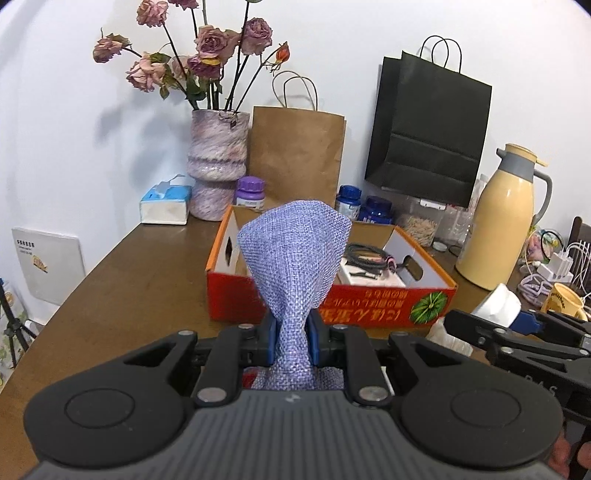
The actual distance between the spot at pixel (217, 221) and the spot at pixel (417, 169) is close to 0.454 meters.
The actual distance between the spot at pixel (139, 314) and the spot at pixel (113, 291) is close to 0.068 meters.
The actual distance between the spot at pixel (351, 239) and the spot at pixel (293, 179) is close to 0.182 meters.
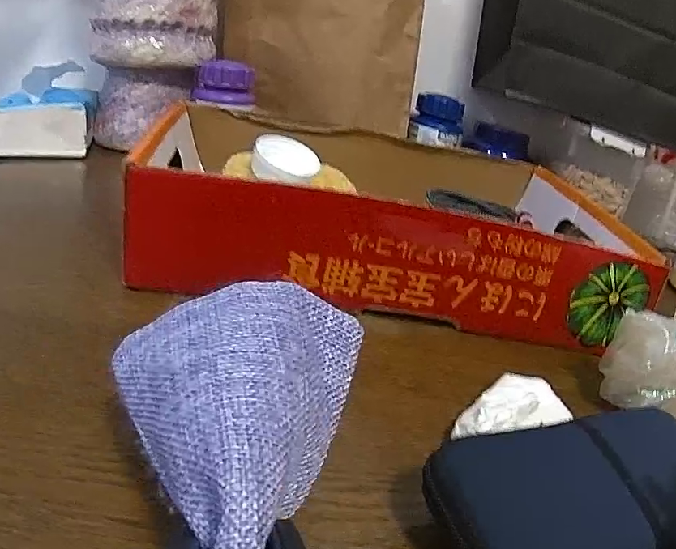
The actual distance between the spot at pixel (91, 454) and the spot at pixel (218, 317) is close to 0.077 meters.
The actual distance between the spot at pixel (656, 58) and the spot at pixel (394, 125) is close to 0.310 meters.
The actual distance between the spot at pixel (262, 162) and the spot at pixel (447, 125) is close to 0.354 meters.
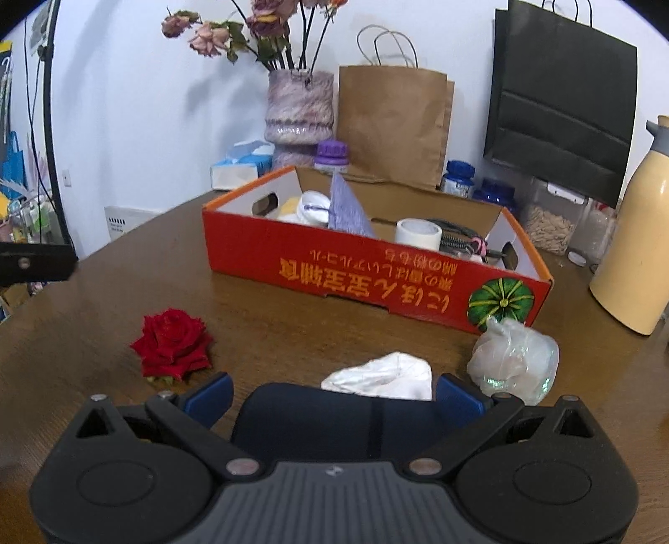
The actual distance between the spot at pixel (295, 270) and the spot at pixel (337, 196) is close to 0.103 meters.
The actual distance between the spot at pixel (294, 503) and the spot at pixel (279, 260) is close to 0.245 meters.
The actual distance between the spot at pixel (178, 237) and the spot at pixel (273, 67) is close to 0.379 meters.
